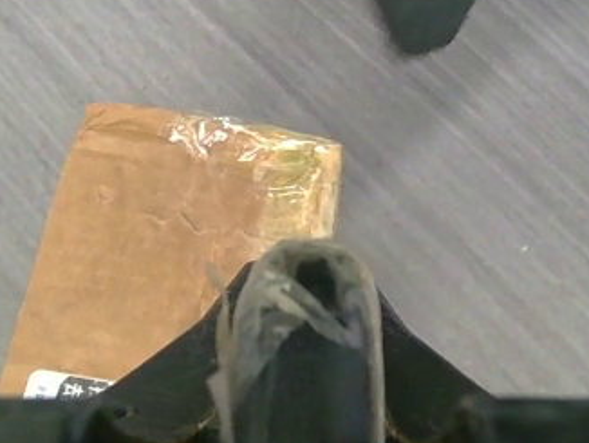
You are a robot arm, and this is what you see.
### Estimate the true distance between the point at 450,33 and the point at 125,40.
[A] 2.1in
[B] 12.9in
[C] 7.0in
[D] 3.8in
C

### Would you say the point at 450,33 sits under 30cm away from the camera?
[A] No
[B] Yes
B

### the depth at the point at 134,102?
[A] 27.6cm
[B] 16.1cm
A

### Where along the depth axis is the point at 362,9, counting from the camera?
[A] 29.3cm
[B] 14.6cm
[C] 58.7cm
A

